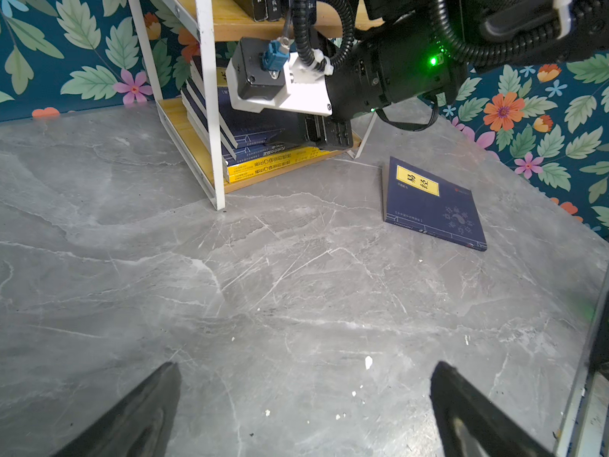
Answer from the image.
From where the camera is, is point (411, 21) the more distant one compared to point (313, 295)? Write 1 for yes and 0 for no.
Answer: 0
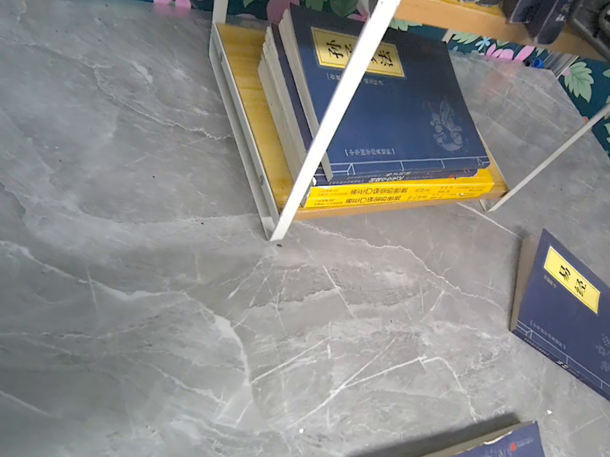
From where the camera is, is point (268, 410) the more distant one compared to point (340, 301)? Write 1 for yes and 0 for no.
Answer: 0
